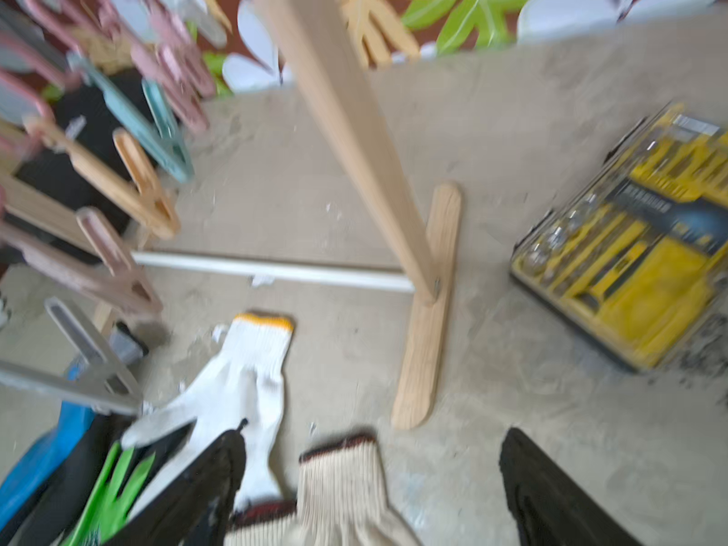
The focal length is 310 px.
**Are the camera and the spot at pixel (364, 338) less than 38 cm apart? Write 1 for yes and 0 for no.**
1

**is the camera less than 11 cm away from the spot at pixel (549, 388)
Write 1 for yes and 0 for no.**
0

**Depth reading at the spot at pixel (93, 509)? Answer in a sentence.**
The spot at pixel (93, 509) has a depth from the camera of 29.5 cm.

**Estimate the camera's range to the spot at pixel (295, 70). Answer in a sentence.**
The picture puts the spot at pixel (295, 70) at a depth of 10.2 cm.

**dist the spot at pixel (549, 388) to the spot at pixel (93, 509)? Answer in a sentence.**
A string stretched from the spot at pixel (549, 388) to the spot at pixel (93, 509) would measure 42.1 cm.

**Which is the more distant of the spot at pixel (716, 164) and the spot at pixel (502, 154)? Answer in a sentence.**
Of the spot at pixel (716, 164) and the spot at pixel (502, 154), the one sitting further away is the spot at pixel (502, 154).

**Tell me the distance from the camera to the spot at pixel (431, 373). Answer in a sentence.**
Measured from the camera, the spot at pixel (431, 373) is 24.5 cm away.

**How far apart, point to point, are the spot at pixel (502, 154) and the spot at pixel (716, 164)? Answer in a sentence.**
distance from the spot at pixel (502, 154) to the spot at pixel (716, 164) is roughly 15.8 cm

